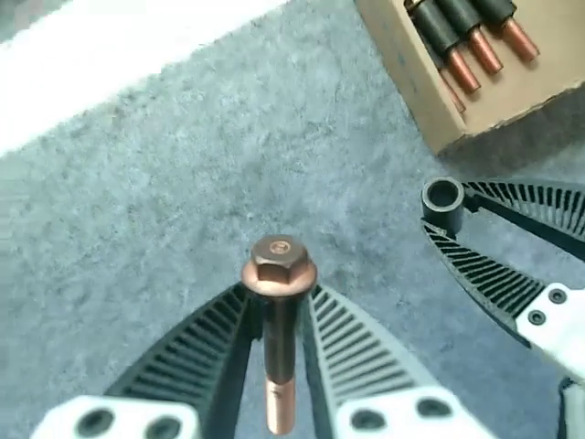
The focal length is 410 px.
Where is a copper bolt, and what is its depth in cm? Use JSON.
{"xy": [478, 43], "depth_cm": 26.6}
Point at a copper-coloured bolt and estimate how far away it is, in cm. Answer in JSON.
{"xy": [279, 272], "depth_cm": 10.8}
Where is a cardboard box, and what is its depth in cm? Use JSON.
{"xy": [523, 87], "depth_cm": 27.4}
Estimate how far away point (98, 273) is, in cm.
27.6
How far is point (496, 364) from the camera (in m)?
0.258
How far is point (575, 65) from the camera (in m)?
0.273
